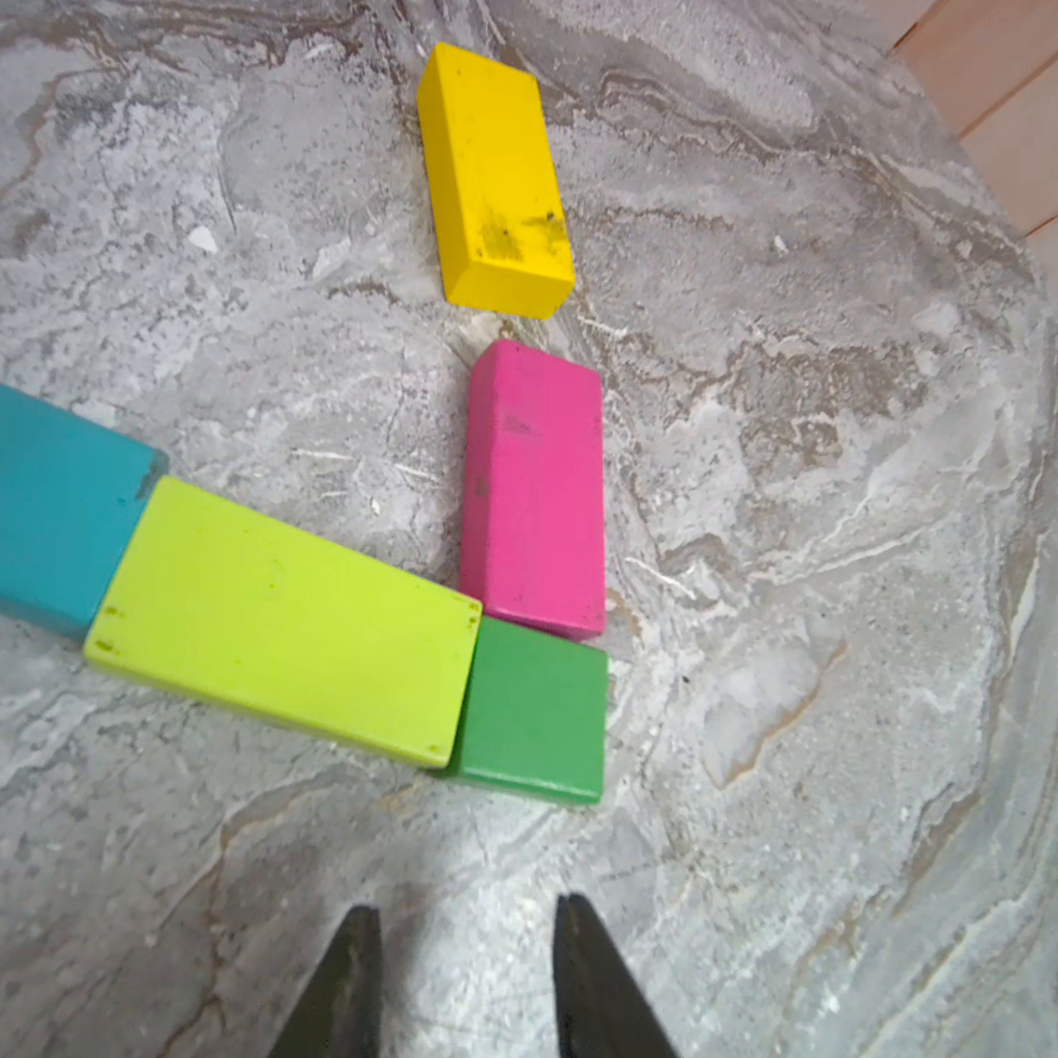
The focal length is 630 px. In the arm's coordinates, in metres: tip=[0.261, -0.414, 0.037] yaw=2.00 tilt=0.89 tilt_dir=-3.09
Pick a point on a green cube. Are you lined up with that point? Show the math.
Green cube: at (537, 686)
Spot straight below the gripper: (420, 904)
Offset right in the image ≈ 0.018 m
Offset up in the image ≈ 0.036 m
Image right, in the arm's axes = (cos(yaw), sin(yaw)) = (cos(2.00), sin(2.00)) = (-0.416, 0.909)
Image up, in the arm's axes = (-sin(yaw), cos(yaw)) = (-0.909, -0.416)
Move = offset right * image right + offset up * image up = 0.018 * (-0.416, 0.909) + 0.036 * (-0.909, -0.416) = (-0.040, 0.001) m
Goal = tip + move = (0.261, -0.414) + (-0.040, 0.001) = (0.221, -0.413) m
Length of the move = sqrt((-0.040)^2 + 0.001^2) = 0.040 m
Lined up (within 0.02 m)? 0.040 >= 0.02, so no
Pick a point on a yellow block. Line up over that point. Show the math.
Yellow block: at (494, 188)
Spot straight below the gripper: (420, 904)
Offset right in the image ≈ 0.009 m
Offset up in the image ≈ 0.144 m
Image right, in the arm's axes = (cos(yaw), sin(yaw)) = (cos(2.00), sin(2.00)) = (-0.416, 0.909)
Image up, in the arm's axes = (-sin(yaw), cos(yaw)) = (-0.909, -0.416)
Move = offset right * image right + offset up * image up = 0.009 * (-0.416, 0.909) + 0.144 * (-0.909, -0.416) = (-0.135, -0.052) m
Goal = tip + move = (0.261, -0.414) + (-0.135, -0.052) = (0.126, -0.466) m
Length of the move = sqrt((-0.135)^2 + (-0.052)^2) = 0.145 m
Already lined up (within 0.02 m)? 0.145 >= 0.02, so no
